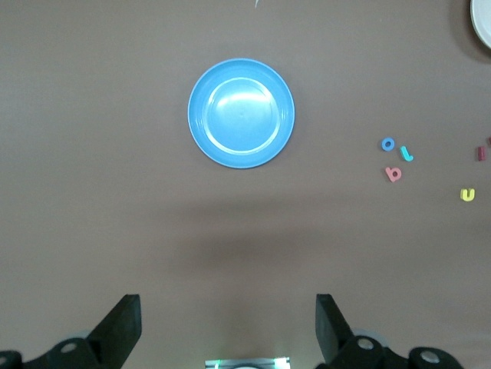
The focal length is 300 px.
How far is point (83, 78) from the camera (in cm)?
56.2
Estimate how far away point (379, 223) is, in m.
0.610
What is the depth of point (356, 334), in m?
0.658
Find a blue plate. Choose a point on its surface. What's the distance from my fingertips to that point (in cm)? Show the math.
Where the fingertips would meet: at (229, 300), depth ≈ 16.4 cm
Blue plate: at (241, 108), depth ≈ 56.6 cm
Ahead = object depth - fingertip depth = 56.6 - 16.4 = 40.2 cm
Right of the fingertips ≈ -0.2 cm
Down from the fingertips ≈ -21.4 cm
Total distance = sqrt(ahead^2 + right^2 + down^2) = sqrt(40.2^2 + (-0.2)^2 + (-21.4)^2) = 45.5 cm
